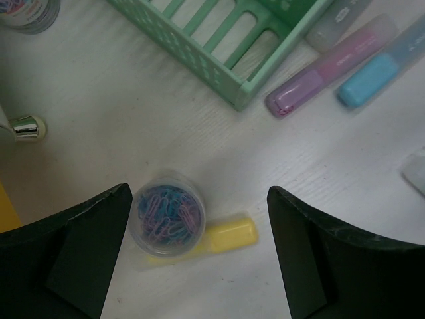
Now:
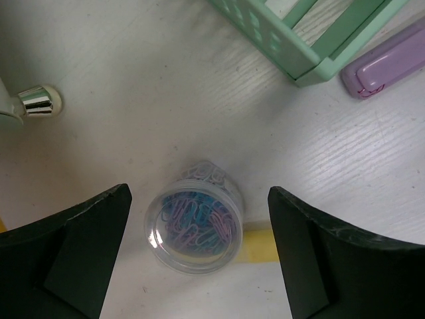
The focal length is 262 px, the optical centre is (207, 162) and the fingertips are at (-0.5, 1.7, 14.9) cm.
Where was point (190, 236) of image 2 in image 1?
[163, 228]
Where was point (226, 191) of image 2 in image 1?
[192, 188]
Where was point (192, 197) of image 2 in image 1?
[163, 195]
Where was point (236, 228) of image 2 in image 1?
[200, 219]
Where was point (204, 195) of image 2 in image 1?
[174, 191]
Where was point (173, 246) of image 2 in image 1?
[149, 240]
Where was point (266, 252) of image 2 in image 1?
[226, 242]
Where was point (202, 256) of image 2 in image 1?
[173, 248]
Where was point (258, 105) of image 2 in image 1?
[210, 125]
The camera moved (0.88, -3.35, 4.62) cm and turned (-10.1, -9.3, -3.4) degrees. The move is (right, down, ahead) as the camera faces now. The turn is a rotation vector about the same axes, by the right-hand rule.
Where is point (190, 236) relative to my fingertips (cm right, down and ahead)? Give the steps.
Same point in image 1: (163, 228)
Lens distortion: small
With the camera's turn undone = (163, 228) rotated by (10.1, 9.3, 3.4) degrees = (204, 178)
Parallax in y = 178 − 236 = -58 px
Pixels from centre = 178 − 162 = 16 px
Depth = (focal length × move down − pixels from centre × move ahead) ÷ parallax = (262 × (-3.35) − 16 × 4.62) ÷ (-58) = (-877.7 − 73.92) ÷ (-58) = -951.62 ÷ (-58) = 16.4 cm
Right of the camera = (x − centre x) × depth ÷ focal length = (190 − 207) × 16.4 ÷ 262 = -1.1 cm
Down from the camera = (y − centre y) × depth ÷ focal length = (236 − 162) × 16.4 ÷ 262 = 4.6 cm
From the fingertips = (right, down, depth) − fingertips = (-1.1, 4.6, 16.4) − (-0.5, 1.7, 14.9) = (-0.6, 2.9, 1.5) cm
Between the fingers? no
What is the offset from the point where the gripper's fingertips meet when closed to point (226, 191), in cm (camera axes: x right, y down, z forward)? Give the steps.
Same point in image 1: (192, 188)
Lens distortion: small
With the camera's turn undone = (192, 188) rotated by (10.1, 9.3, 3.4) degrees = (235, 142)
Parallax in y = 142 − 191 = -49 px
Pixels from centre = 142 − 162 = -20 px
Depth = (focal length × move down − pixels from centre × move ahead) ÷ parallax = (262 × (-3.35) − (-20) × 4.62) ÷ (-49) = (-877.7 − (-92.4)) ÷ (-49) = -785.3 ÷ (-49) = 16.0 cm
Right of the camera = (x − centre x) × depth ÷ focal length = (226 − 207) × 16.0 ÷ 262 = 1.2 cm
Down from the camera = (y − centre y) × depth ÷ focal length = (191 − 162) × 16.0 ÷ 262 = 1.8 cm
From the fingertips = (right, down, depth) − fingertips = (1.2, 1.8, 16.0) − (-0.5, 1.7, 14.9) = (1.7, 0.1, 1.1) cm
Between the fingers? maybe
